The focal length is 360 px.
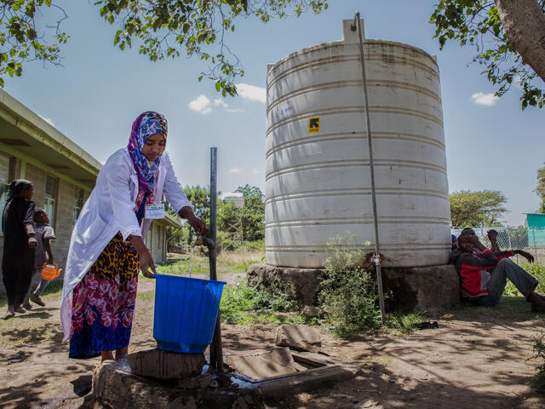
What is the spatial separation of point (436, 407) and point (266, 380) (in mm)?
1011

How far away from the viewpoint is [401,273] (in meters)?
4.67

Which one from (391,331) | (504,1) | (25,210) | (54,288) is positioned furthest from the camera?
(54,288)

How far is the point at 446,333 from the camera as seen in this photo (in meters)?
3.80

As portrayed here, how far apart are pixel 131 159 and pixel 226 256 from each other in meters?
15.4

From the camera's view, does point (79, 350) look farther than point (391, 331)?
No

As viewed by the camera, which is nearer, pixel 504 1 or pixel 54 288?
pixel 504 1

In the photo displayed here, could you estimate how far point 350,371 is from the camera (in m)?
2.64

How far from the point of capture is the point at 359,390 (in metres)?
2.44

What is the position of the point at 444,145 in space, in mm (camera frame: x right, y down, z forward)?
(2618, -903, 5543)

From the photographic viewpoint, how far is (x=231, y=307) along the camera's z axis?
206 inches

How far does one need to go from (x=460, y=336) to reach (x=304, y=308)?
1.77 m

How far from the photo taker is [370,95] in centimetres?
500

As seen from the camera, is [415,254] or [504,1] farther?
[415,254]

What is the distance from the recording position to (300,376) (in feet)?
8.05

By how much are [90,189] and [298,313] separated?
10309 mm

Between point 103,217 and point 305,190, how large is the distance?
3.23 metres

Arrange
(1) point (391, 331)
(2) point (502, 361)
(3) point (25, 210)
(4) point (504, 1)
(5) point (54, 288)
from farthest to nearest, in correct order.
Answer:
(5) point (54, 288) > (3) point (25, 210) > (1) point (391, 331) > (2) point (502, 361) > (4) point (504, 1)

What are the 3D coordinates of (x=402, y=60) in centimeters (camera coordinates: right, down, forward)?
(185, -205, 518)

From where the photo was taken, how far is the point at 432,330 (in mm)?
3949

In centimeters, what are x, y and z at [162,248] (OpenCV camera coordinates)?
(-776, 309, 2558)

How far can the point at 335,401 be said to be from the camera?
88.5 inches

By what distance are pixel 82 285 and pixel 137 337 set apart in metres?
1.82
